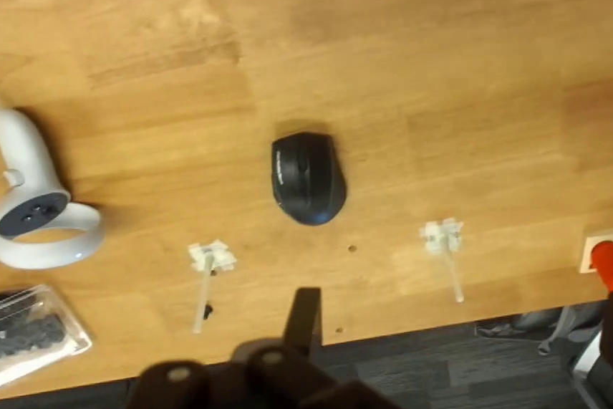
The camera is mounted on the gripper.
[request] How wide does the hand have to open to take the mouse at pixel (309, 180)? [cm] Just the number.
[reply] 6.6
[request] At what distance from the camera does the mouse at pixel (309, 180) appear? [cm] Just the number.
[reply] 48.4
